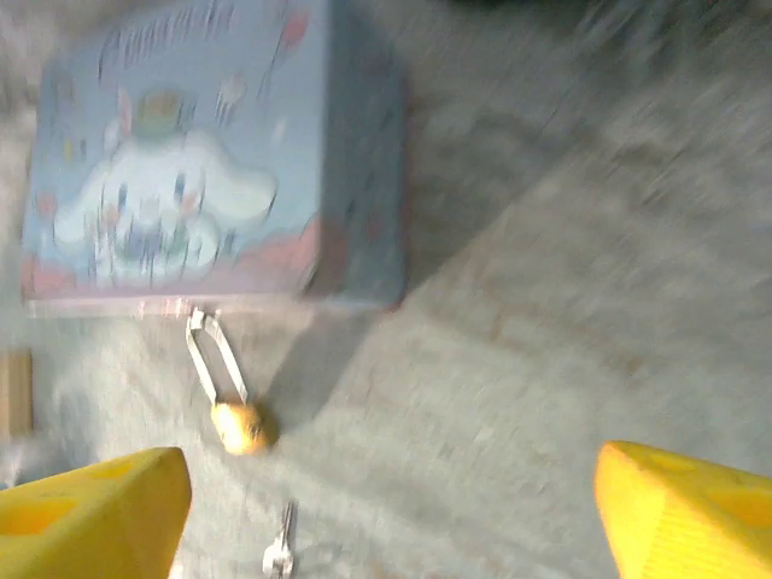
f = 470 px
Q: what is distance of the key at (278,557) to the camera
Give it in cm. Just the number.
A: 22.9
Q: Tell the distance of the fingers tips to the small brass padlock at (245,425). Give it in cm. Just the number.
A: 15.3
Q: Work out how far left or right the key at (278,557) is from the claw. Give it in cm.
A: left by 5.4
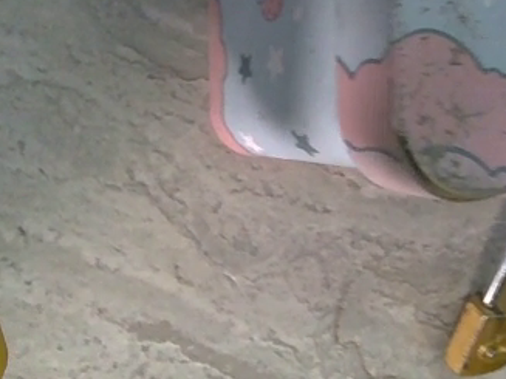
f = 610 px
Q: what is distance of the padlock at (499,317) to the camera
Give it in cm. Just the number.
A: 17.2
Q: Work out how far left or right the padlock at (499,317) is from the claw. Give it in cm.
A: right by 5.7
